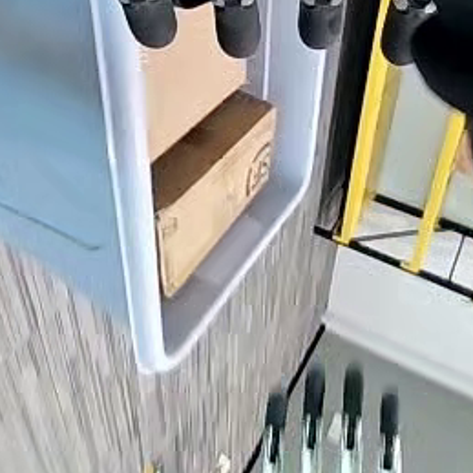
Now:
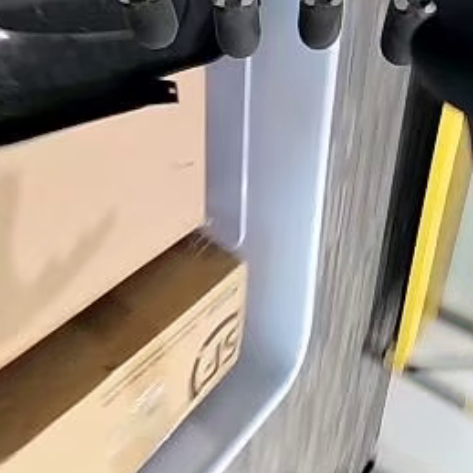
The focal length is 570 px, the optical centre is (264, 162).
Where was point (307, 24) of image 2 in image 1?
on the gripper
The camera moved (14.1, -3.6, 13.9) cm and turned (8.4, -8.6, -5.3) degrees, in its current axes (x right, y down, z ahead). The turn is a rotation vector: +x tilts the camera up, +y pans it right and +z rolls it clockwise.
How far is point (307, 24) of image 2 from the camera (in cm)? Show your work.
Same point in image 1: it moves with the camera, so can't triangulate
Estimated depth ≈ 18.9 cm
